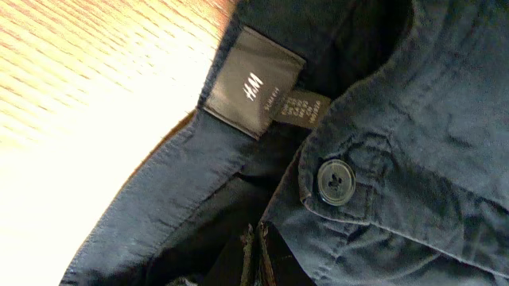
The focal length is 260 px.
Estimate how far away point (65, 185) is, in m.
0.14
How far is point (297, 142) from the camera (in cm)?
12.4
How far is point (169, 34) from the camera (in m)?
0.11
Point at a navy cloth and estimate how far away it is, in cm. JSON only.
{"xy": [407, 59], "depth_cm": 10.7}
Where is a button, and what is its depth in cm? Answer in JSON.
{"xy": [336, 175], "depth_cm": 12.8}
